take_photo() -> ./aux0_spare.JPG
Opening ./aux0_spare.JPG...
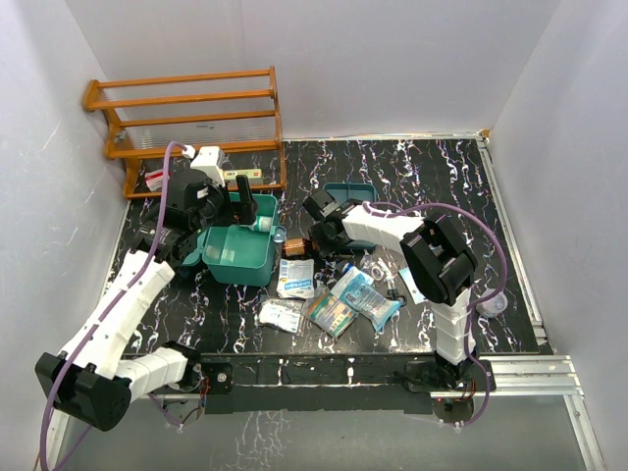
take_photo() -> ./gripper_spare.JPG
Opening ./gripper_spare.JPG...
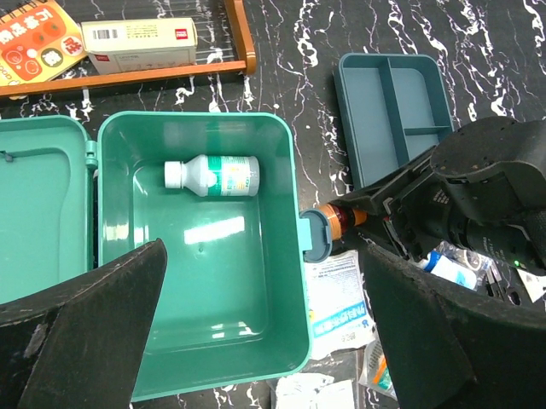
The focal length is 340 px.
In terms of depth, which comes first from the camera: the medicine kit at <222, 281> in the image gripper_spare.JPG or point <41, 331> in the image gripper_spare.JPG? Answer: Point <41, 331> in the image gripper_spare.JPG
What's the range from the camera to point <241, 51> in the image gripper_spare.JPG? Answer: 0.405 meters
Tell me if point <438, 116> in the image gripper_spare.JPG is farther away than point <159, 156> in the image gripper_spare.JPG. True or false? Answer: True
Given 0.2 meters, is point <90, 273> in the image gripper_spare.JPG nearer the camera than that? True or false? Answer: True
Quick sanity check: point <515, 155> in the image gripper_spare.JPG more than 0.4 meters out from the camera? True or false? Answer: False
